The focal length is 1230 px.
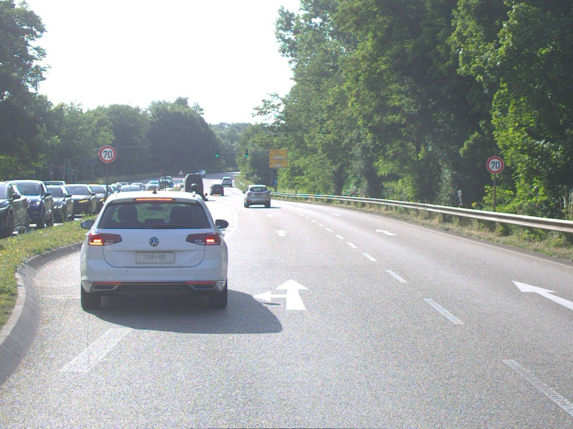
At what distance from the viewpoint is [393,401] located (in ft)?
28.5

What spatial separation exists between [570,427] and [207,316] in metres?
6.87

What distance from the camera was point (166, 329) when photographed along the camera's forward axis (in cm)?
1290

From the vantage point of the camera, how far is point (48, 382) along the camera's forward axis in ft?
30.9

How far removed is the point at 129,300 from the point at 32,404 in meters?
5.39

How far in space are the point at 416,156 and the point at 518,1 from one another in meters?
37.1

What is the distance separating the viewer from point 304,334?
41.1 ft

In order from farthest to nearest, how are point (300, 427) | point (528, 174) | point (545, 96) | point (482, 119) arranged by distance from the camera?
point (482, 119) → point (528, 174) → point (545, 96) → point (300, 427)

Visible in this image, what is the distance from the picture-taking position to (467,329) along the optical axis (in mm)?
13157

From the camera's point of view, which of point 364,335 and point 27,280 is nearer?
point 364,335

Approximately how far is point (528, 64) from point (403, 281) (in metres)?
20.8

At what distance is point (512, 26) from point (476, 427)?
129 ft

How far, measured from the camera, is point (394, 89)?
62459mm

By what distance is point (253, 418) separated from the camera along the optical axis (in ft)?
26.5

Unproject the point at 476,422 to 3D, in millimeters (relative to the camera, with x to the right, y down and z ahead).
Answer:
(1241, 1353, 8036)

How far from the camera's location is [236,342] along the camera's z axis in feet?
39.3

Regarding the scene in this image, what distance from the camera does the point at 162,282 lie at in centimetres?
1344

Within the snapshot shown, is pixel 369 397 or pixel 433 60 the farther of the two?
pixel 433 60

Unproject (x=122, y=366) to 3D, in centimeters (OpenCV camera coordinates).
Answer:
(-137, 127, 1028)

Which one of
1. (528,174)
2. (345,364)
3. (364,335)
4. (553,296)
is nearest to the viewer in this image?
(345,364)

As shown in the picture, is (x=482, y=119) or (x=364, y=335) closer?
(x=364, y=335)

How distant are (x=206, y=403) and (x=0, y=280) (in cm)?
786

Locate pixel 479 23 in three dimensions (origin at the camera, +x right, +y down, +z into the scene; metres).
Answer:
(7.46, -7.34, 47.43)
